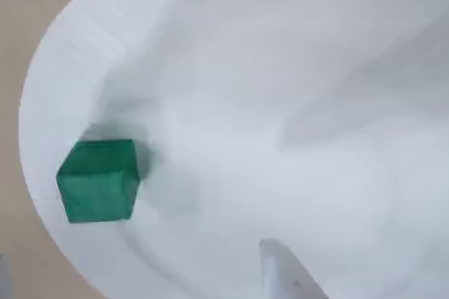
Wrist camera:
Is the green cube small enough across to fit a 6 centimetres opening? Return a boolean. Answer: true
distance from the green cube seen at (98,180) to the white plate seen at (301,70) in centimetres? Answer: 7
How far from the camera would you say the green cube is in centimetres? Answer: 10
